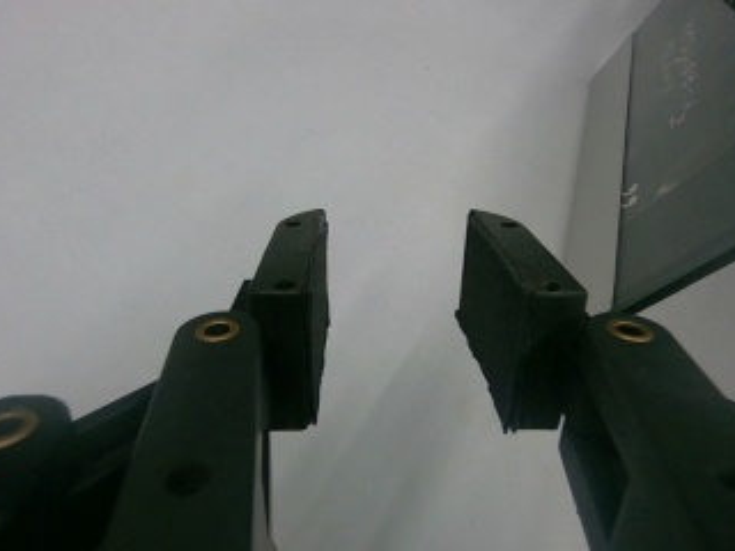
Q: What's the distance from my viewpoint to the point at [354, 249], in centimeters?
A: 17.4cm
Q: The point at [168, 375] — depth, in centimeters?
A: 6.8cm
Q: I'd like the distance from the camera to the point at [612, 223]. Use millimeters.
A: 163mm
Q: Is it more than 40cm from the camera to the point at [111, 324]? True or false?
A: false
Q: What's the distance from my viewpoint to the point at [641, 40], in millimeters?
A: 222mm
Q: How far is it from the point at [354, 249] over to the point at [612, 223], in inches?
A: 3.4in
